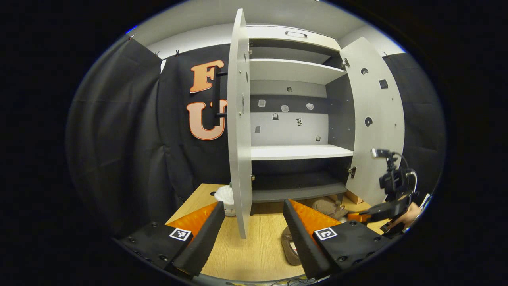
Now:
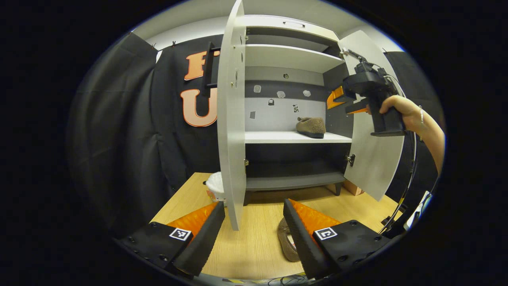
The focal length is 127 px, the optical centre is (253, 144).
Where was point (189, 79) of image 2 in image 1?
[195, 91]
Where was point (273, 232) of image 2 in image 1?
[277, 240]
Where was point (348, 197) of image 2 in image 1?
[349, 206]
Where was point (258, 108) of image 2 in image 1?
[263, 122]
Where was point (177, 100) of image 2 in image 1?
[183, 113]
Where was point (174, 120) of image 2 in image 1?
[181, 132]
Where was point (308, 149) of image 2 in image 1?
[311, 162]
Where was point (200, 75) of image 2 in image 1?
[205, 88]
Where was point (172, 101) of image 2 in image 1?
[178, 114]
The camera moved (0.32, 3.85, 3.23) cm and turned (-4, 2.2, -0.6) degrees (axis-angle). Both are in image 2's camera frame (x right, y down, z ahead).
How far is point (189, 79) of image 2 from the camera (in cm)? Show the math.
Same point in image 1: (195, 91)
Lens distortion: too large to triangulate
Depth by eye ≈ 82.2 cm
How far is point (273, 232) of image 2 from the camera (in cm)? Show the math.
Same point in image 1: (277, 240)
Lens distortion: too large to triangulate
Depth by eye ≈ 35.6 cm
